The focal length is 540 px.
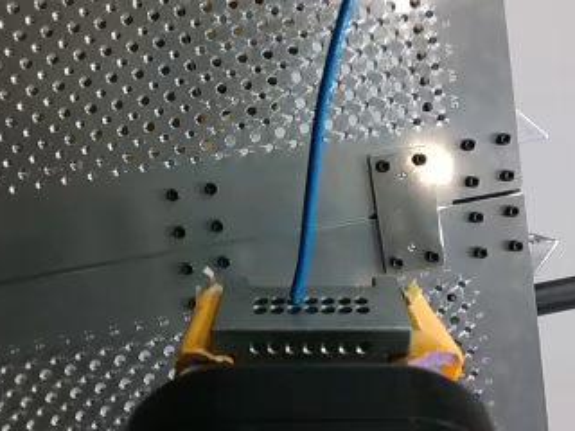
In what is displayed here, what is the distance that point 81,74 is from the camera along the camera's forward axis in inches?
16.49

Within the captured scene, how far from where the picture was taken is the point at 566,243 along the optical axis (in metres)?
0.49

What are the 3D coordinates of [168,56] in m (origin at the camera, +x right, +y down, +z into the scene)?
(-0.091, -0.121, 0.420)

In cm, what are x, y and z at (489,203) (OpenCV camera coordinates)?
(16.8, -1.0, 44.6)

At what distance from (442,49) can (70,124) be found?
29.5 cm

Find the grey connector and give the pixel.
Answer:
[311,304]

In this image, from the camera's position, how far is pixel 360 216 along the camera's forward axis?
44.1 centimetres

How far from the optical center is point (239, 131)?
1.408ft

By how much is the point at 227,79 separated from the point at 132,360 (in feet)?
0.78

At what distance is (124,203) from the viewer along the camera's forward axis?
0.43m

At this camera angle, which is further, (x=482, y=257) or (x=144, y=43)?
(x=482, y=257)

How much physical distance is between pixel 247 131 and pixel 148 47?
0.317ft

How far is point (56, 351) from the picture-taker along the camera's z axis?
0.44 m

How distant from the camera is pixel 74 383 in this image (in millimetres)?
443

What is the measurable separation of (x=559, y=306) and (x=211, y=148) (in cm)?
34.4

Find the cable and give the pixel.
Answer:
(315, 162)

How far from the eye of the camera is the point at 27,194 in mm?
426
